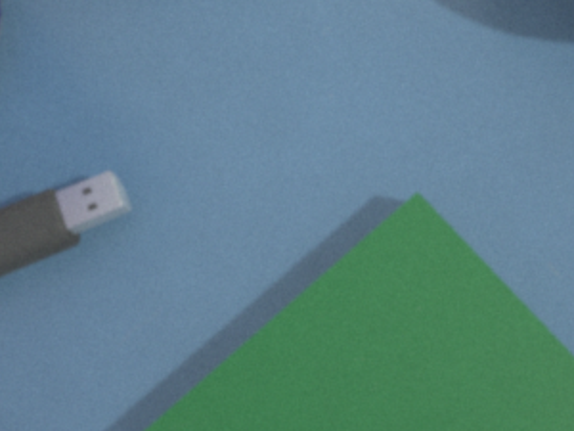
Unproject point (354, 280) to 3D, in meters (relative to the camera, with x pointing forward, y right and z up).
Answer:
(0.166, 0.013, -0.012)

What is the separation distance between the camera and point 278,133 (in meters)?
0.18

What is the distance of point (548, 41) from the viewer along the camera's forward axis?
18.3 centimetres

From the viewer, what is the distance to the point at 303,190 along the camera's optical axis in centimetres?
18.2

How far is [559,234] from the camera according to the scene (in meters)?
0.17

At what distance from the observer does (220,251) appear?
181mm

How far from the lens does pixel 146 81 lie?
0.19 m

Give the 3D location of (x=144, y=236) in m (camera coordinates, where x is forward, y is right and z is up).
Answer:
(0.183, -0.029, -0.004)

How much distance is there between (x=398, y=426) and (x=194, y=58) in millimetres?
90

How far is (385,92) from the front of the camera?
185 millimetres

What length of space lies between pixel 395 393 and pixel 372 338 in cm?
1.1

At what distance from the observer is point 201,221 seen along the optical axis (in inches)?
7.19
